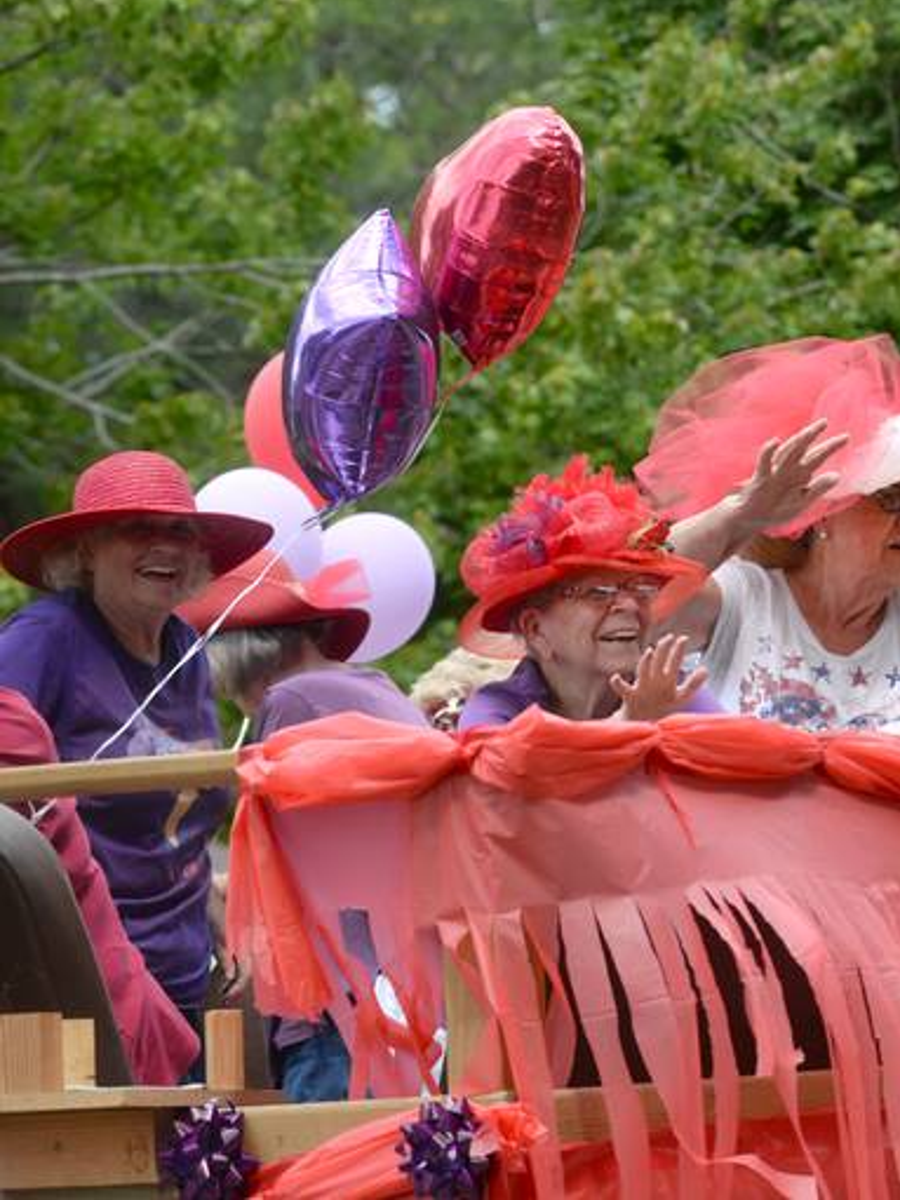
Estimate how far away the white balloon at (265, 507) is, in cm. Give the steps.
Edge pixels: (207, 482), (320, 566)
True size ≈ 33.2 cm
Size in pixels = √((320 - 207)² + (566 - 482)²) = 141 px
Focal length ≈ 5950 px
Depth = focal length × true size / size in pixels = 5950 × 33.2 / 141 = 1401.0 cm
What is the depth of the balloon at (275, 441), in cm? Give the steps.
Edge pixels: (274, 355), (315, 507)
True size ≈ 38.5 cm
Size in pixels = √((315 - 274)² + (507 - 355)²) = 157 px
Depth = focal length × true size / size in pixels = 5950 × 38.5 / 157 = 1459.1 cm
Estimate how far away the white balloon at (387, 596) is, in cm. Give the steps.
Edge pixels: (374, 512), (374, 661)
True size ≈ 38.5 cm
Size in pixels = 661 - 512 = 149 px
Depth = focal length × true size / size in pixels = 5950 × 38.5 / 149 = 1537.4 cm
